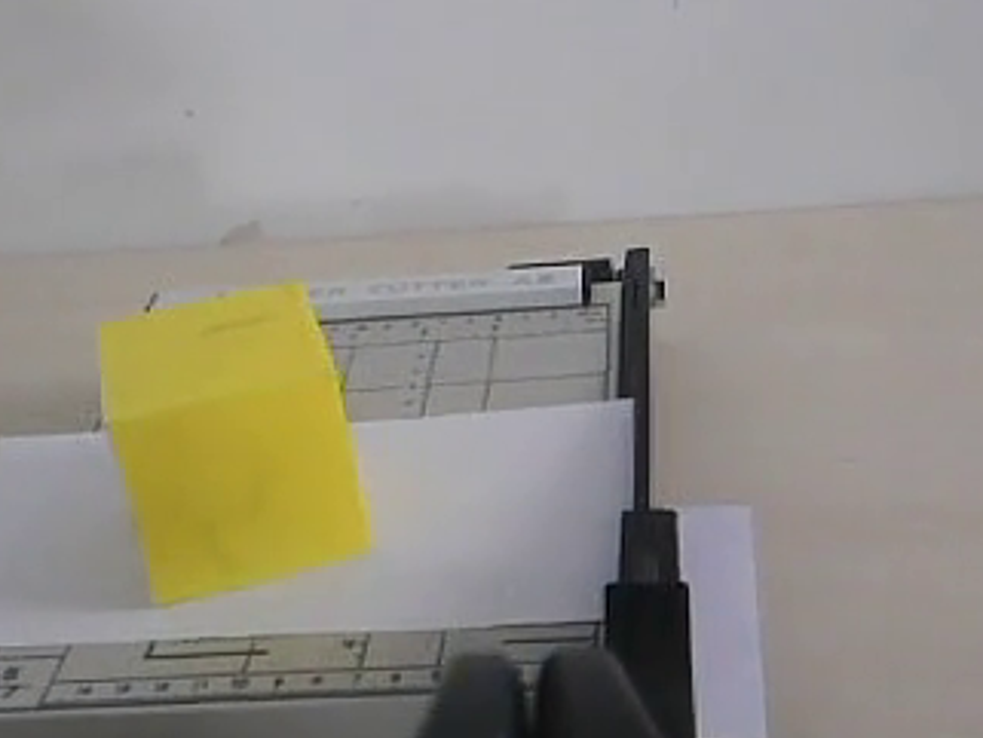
Would turning the camera right swing it toward or away from the cube at column 218, row 390? Answer in JSON.
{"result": "away from"}
Suppose the cube at column 218, row 390 gets nudged to the right in the picture; would it end up more centred? Answer in JSON.
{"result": "yes"}
